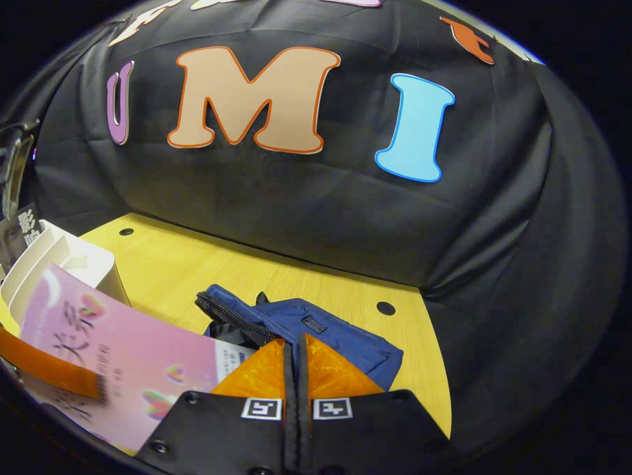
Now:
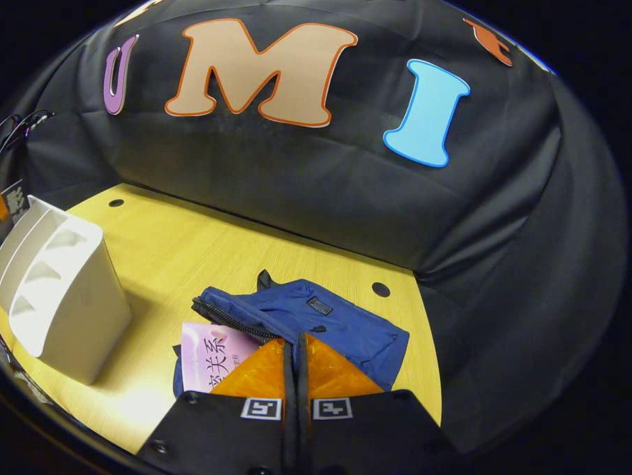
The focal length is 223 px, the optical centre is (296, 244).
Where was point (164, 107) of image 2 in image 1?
[167, 138]
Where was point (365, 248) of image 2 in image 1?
[369, 268]
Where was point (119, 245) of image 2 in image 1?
[130, 271]
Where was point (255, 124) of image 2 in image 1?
[252, 154]
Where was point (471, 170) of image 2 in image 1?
[465, 181]
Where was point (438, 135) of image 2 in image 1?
[428, 150]
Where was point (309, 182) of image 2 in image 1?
[308, 208]
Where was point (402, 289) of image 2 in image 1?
[407, 307]
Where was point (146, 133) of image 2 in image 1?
[151, 164]
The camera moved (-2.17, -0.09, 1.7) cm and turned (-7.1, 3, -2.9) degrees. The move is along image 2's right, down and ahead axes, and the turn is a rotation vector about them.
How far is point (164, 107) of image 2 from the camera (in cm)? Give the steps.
Same point in image 1: (167, 138)
Lens distortion: too large to triangulate
Depth ≈ 39.1 cm
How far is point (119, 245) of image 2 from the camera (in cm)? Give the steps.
Same point in image 1: (130, 271)
Lens distortion: too large to triangulate
Depth ≈ 40.8 cm
